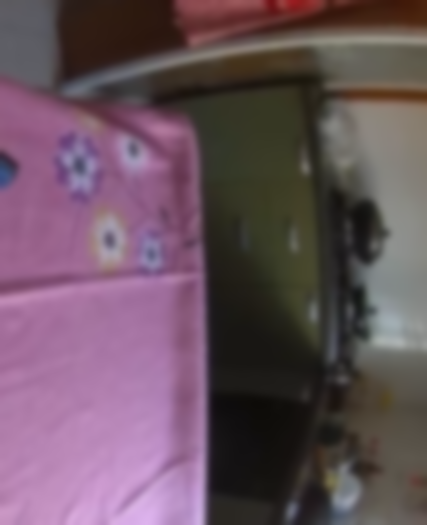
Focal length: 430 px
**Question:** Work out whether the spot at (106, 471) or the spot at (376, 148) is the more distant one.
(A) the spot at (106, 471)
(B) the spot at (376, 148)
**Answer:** B

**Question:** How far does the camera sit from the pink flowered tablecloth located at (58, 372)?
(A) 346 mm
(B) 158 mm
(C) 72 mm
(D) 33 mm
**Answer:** A

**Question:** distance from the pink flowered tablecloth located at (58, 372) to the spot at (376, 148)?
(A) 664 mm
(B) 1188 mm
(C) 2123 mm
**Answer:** C

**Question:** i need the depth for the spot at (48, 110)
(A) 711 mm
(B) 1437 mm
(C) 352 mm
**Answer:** C

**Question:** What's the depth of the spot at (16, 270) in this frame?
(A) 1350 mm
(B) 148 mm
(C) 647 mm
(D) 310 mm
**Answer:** D

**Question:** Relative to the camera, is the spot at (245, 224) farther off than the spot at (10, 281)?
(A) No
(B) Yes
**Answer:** B

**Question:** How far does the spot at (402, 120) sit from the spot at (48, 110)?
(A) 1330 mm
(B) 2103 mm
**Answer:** B

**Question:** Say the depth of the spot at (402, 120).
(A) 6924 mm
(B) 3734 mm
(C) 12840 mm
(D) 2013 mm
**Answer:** D

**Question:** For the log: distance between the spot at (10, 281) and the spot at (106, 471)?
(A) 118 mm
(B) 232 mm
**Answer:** B

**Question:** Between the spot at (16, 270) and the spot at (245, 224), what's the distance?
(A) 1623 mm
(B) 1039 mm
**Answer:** A

